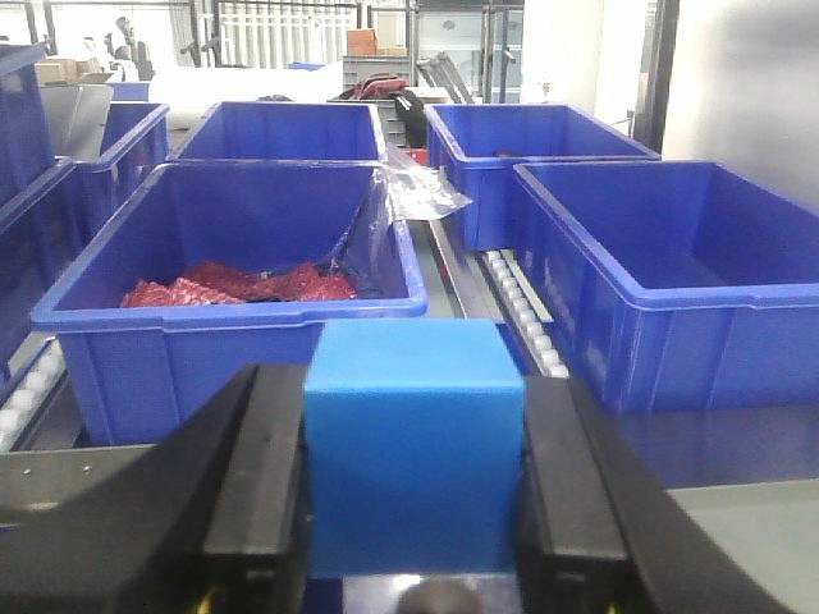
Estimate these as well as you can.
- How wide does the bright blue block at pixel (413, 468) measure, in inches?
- 1.2 inches
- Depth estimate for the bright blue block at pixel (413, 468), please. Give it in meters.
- 0.096 meters
